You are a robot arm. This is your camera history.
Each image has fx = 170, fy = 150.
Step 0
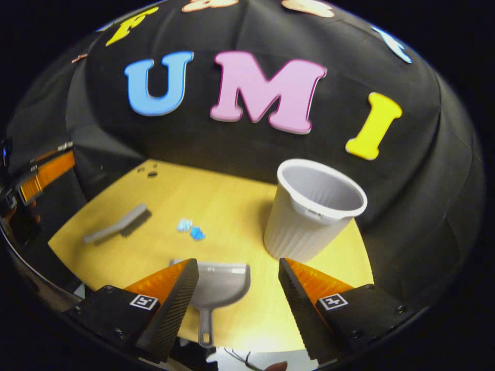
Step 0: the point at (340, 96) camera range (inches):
17.0
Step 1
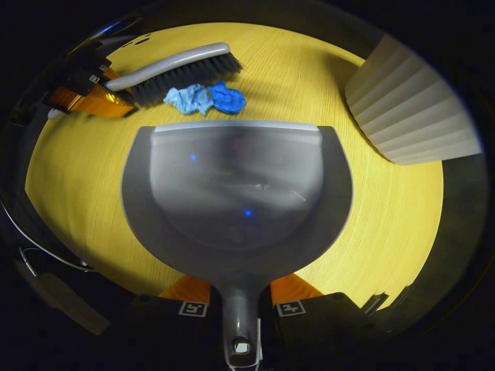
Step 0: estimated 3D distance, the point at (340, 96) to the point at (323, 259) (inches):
25.7
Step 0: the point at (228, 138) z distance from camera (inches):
26.5
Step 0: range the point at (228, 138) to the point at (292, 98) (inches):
13.0
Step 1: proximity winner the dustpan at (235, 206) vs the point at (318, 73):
dustpan at (235, 206)
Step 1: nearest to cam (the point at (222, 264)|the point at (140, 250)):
point at (222, 264)
